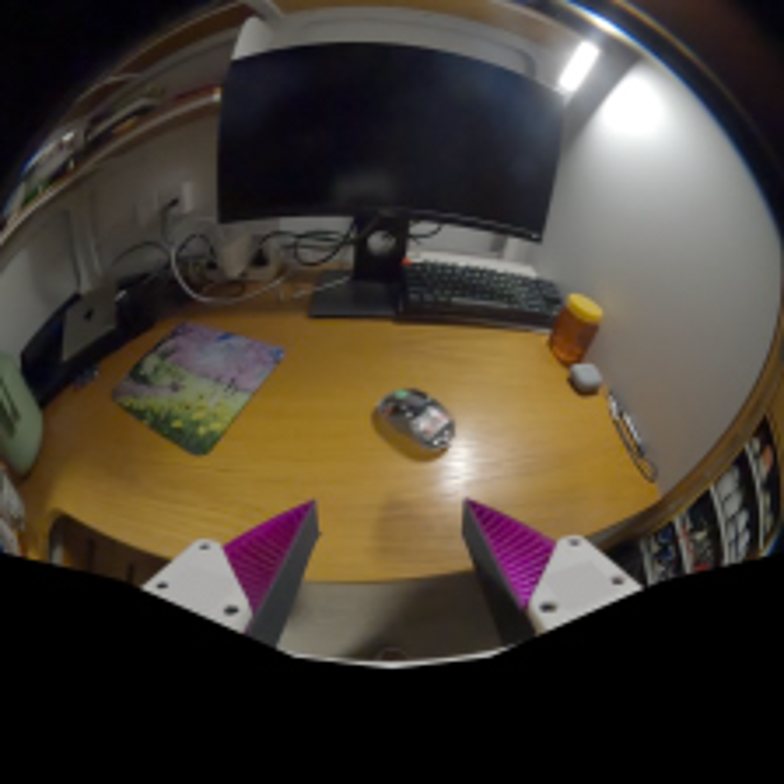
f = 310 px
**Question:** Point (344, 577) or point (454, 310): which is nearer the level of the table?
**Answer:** Point (344, 577)

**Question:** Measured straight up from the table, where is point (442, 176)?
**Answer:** 26.0 centimeters

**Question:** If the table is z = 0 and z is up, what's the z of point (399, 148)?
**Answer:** 29.8 centimeters

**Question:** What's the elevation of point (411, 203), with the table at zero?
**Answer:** 20.6 centimeters

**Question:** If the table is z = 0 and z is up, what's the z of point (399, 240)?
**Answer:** 11.1 centimeters

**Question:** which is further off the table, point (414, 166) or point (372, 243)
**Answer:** Point (414, 166)

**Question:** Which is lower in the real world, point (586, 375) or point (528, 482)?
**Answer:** Point (528, 482)

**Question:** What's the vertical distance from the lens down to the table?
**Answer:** 29.4 centimeters

